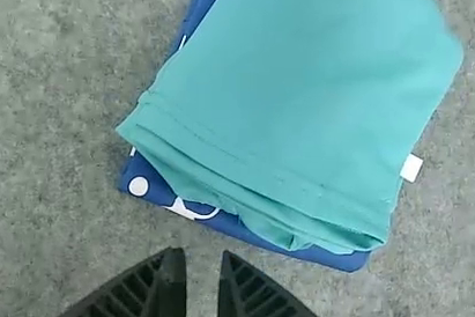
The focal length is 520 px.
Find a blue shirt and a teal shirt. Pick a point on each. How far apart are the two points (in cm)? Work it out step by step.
Blue shirt: at (222, 220), depth ≈ 28.7 cm
Teal shirt: at (303, 98), depth ≈ 27.5 cm
Gap across the image ≈ 7.7 cm
Depth gap = 28.7 − 27.5 = 1.2 cm
Straight-line distance = √(gap across the image² + depth gap²) = √(7.7² + 1.2²) = 7.8 cm
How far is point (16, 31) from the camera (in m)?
0.272
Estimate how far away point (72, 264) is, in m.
0.280
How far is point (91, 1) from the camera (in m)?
0.282
